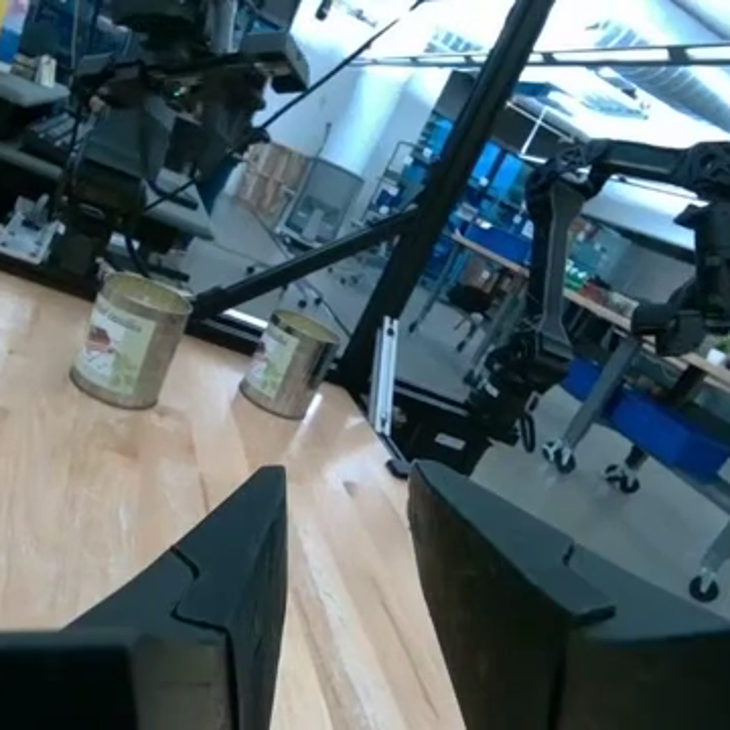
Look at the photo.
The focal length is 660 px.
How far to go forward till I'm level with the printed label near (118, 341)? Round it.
~15in
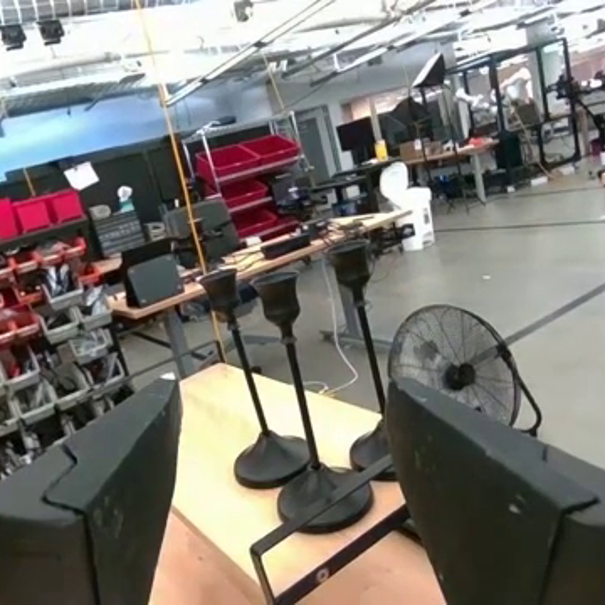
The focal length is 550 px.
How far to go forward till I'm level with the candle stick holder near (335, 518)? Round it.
~8in
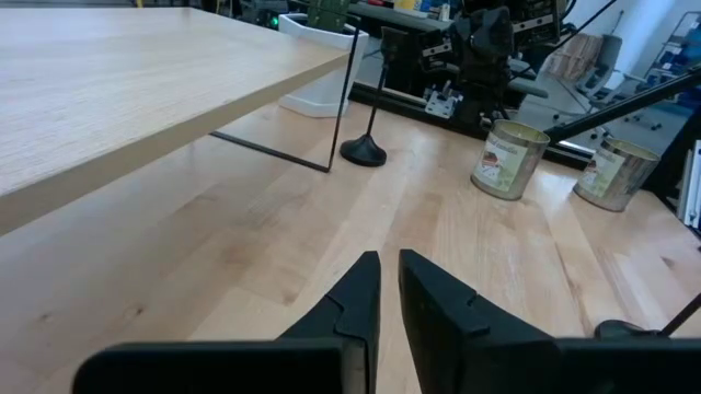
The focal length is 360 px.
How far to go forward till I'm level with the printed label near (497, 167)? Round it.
~14in
